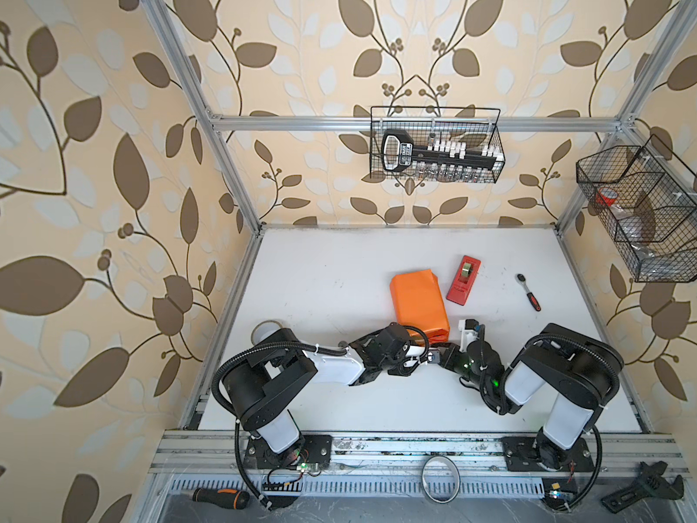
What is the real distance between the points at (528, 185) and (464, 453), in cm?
85.9
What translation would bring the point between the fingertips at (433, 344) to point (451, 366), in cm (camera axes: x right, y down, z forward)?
3.3, 3.1, -9.4
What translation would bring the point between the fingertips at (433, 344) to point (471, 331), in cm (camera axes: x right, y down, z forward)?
8.6, -5.7, -8.1
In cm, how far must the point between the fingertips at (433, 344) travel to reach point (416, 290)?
16.4
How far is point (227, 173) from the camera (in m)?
1.054
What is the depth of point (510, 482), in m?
0.721
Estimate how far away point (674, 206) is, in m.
0.728
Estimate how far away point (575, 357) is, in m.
0.514
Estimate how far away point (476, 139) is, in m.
0.959
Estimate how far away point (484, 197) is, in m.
1.162
